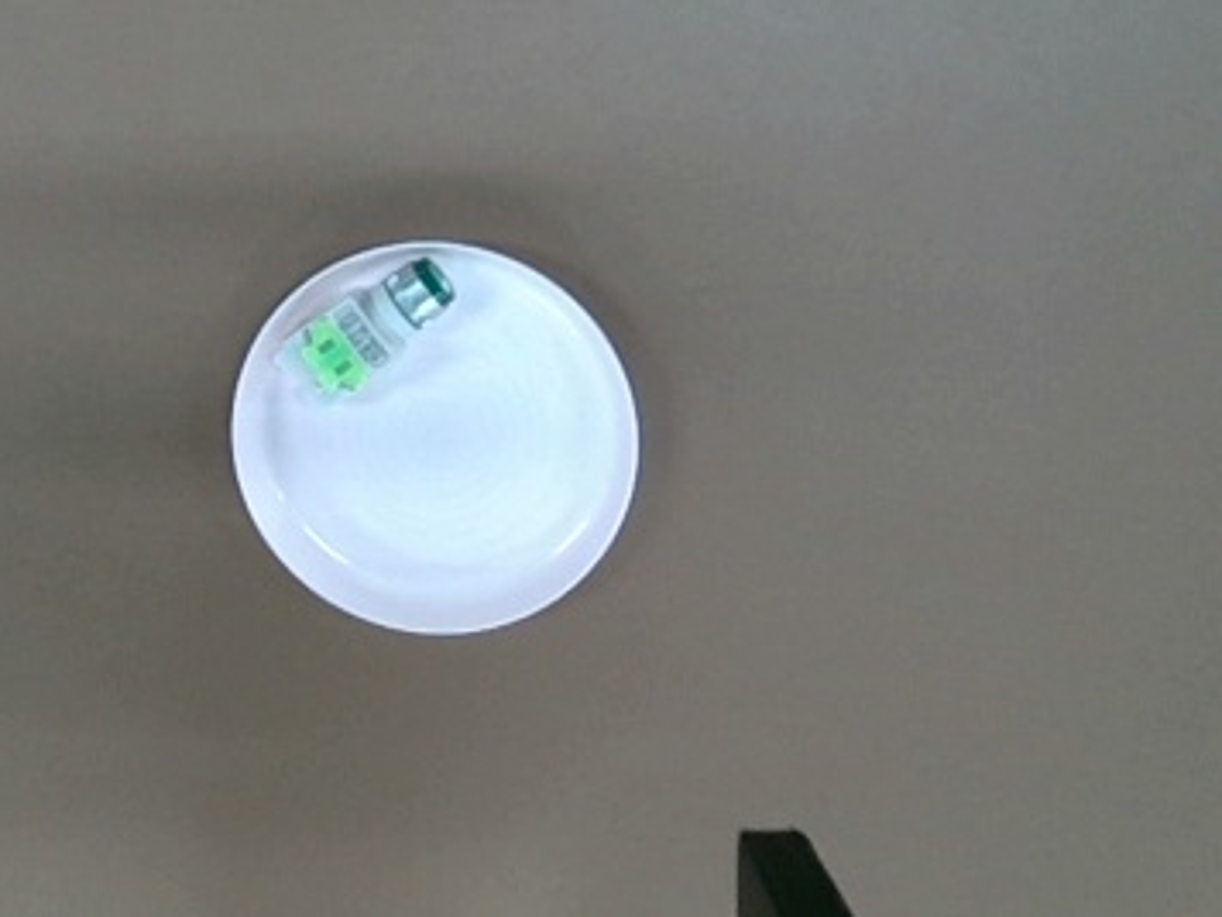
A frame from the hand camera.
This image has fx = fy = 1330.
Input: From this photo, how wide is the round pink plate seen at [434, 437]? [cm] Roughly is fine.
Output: 19
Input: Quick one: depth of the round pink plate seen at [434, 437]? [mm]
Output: 615
